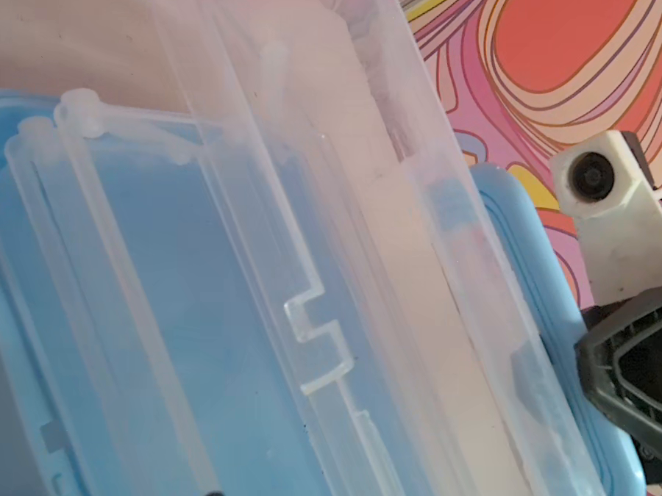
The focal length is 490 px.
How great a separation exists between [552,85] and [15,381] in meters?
0.681

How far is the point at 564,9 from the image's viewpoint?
2.081 feet

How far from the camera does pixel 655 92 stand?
576 mm

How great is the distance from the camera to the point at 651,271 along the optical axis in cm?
19.2

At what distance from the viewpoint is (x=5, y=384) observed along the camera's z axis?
5.91 inches

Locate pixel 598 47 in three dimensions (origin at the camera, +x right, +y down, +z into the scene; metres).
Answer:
(0.367, -0.260, 0.612)

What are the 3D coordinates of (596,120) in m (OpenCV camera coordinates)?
(0.367, -0.166, 0.617)

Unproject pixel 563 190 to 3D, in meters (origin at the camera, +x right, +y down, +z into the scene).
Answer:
(0.109, -0.025, 0.212)

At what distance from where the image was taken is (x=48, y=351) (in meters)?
0.150

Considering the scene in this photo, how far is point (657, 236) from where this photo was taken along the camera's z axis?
189 millimetres

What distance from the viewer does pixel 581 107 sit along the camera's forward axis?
62.6 cm

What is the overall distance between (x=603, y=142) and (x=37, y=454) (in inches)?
8.67

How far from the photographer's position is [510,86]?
0.677 m

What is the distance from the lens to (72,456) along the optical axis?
0.483 feet
